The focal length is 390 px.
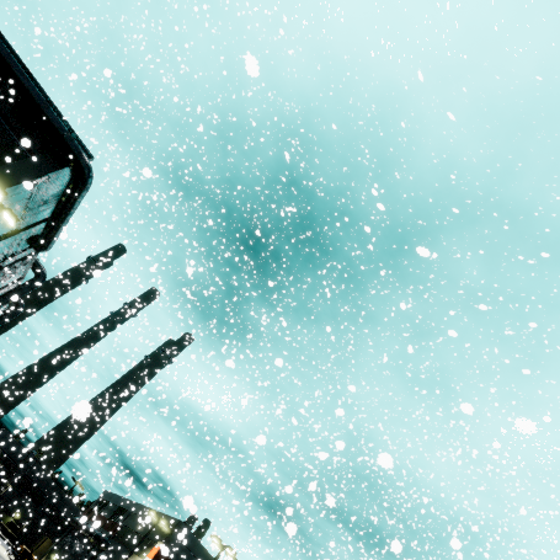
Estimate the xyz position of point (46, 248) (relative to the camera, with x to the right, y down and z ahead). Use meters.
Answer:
(-15.51, -2.26, 27.43)

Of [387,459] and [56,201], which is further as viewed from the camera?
[56,201]

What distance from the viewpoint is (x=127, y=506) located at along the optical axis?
46.4 meters

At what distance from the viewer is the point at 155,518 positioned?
121ft

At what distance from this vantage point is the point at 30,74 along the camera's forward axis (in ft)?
65.4

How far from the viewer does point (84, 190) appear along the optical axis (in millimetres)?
20466

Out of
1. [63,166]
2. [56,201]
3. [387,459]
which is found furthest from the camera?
[56,201]

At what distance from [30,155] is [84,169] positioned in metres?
2.41

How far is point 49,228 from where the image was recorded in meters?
24.8

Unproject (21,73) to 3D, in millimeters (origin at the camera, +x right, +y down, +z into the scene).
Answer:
(-11771, -9567, 18587)

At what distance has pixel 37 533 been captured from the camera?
68.4m

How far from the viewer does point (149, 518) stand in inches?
311

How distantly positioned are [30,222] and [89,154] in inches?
302

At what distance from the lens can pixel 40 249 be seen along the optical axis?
90.9 ft

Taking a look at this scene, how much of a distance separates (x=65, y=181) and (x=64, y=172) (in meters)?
2.13

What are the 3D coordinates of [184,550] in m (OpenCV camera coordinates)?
(-8.42, 24.16, 36.94)

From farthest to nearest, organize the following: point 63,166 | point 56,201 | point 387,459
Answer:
point 56,201, point 63,166, point 387,459

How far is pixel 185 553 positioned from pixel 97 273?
4039 centimetres

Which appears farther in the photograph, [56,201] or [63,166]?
[56,201]

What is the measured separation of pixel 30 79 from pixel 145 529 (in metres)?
39.7

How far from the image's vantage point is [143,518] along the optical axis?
4226cm

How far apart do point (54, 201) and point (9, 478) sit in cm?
7984
